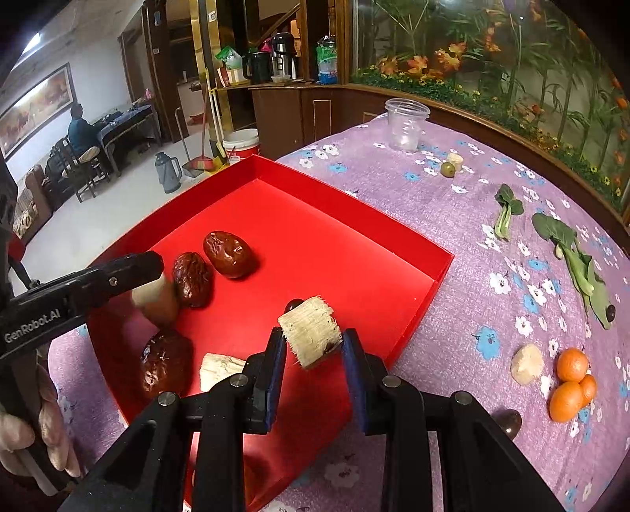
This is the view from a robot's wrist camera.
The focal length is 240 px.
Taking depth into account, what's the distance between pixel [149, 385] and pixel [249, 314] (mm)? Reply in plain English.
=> Pixel [149, 385] and pixel [249, 314] sit about 88 mm from each other.
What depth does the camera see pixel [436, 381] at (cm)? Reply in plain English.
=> The estimated depth of pixel [436, 381] from the camera is 13.6 cm.
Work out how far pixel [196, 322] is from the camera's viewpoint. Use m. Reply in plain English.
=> The range from the camera to pixel [196, 322] is 0.162 m.
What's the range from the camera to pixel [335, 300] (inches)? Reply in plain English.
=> Seen from the camera, pixel [335, 300] lies at a depth of 6.9 in.
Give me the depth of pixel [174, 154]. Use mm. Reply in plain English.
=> The distance from the camera to pixel [174, 154] is 2344 mm.
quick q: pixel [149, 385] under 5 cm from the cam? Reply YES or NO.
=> NO
